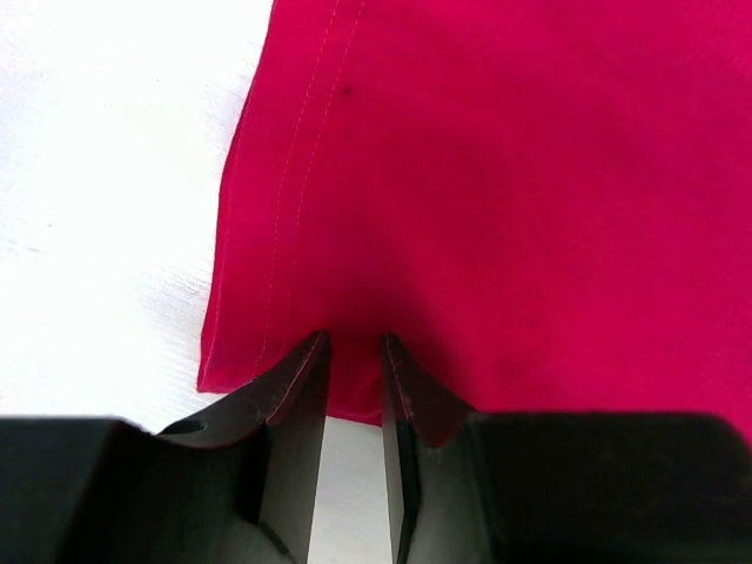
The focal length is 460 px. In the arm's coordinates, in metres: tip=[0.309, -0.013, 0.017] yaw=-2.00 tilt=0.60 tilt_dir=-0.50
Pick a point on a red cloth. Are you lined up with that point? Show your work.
Red cloth: pixel (494, 176)
Going straight down, the gripper lands at: (354, 337)
Error right in the image ≈ 0.042 m
Error up in the image ≈ 0.052 m
Image right, in the arm's axes = (cos(yaw), sin(yaw)) = (cos(-2.00), sin(-2.00)) = (-0.416, -0.909)
Image up, in the arm's axes = (-sin(yaw), cos(yaw)) = (0.909, -0.416)
Move = error right * image right + error up * image up = 0.042 * (-0.416, -0.909) + 0.052 * (0.909, -0.416) = (0.030, -0.060) m
New position = tip + move = (0.309, -0.013) + (0.030, -0.060) = (0.339, -0.073) m
Distance to move = sqrt(0.030^2 + (-0.060)^2) = 0.067 m
Lined up (within 0.02 m)? 0.067 >= 0.02, so no
